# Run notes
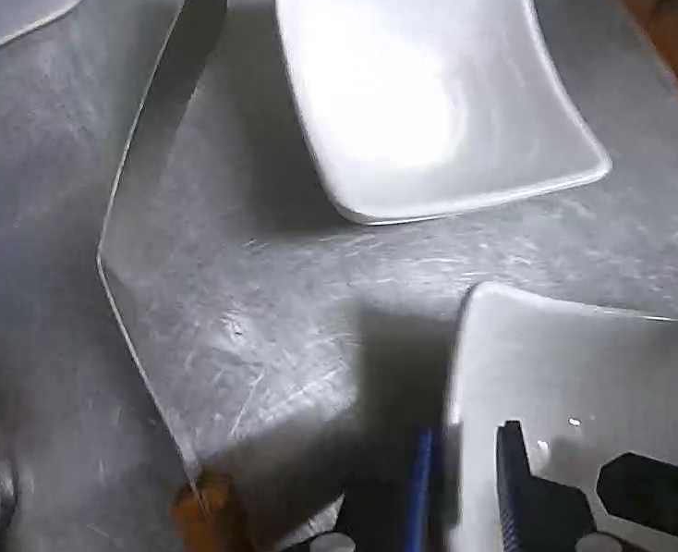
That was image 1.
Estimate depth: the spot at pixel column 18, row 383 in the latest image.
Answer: 135 millimetres.
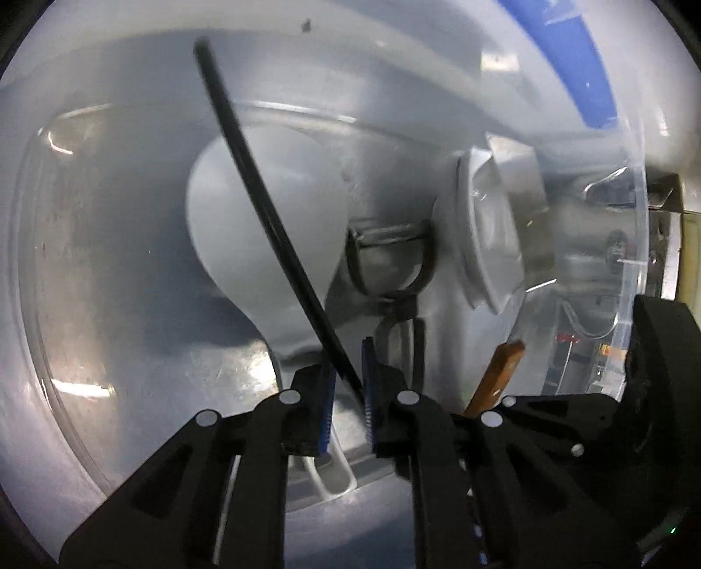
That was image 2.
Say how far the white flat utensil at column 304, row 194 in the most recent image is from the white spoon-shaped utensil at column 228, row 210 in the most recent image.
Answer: 30 millimetres.
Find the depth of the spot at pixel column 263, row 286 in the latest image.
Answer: 105 millimetres.
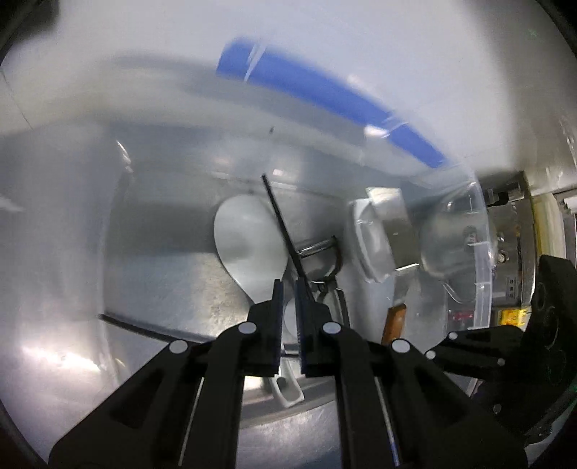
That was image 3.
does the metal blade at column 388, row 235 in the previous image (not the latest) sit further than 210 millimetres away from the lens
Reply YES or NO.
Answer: NO.
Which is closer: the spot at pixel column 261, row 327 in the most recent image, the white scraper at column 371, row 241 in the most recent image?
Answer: The spot at pixel column 261, row 327 in the most recent image.
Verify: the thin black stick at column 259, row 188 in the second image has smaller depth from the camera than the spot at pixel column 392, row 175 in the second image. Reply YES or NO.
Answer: YES.
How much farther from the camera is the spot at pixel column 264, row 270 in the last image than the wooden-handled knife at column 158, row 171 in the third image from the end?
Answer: 33 millimetres.
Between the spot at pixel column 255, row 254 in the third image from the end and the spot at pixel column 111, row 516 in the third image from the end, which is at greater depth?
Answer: The spot at pixel column 255, row 254 in the third image from the end.
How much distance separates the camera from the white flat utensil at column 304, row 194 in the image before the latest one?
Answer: 102 millimetres.
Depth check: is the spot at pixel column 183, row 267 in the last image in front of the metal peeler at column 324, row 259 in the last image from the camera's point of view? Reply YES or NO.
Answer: YES.
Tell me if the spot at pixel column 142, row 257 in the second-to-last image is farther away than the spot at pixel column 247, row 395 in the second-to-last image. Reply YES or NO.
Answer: NO.
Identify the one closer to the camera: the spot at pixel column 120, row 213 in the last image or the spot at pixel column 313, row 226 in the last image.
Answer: The spot at pixel column 120, row 213 in the last image.
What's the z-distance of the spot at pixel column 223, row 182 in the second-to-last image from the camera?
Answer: 89 millimetres.
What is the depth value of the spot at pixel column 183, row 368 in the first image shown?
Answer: 149 millimetres.
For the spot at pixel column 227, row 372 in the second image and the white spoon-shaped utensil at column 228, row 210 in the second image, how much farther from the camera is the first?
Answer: 29 millimetres.
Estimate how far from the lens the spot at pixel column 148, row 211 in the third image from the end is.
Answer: 158 millimetres.
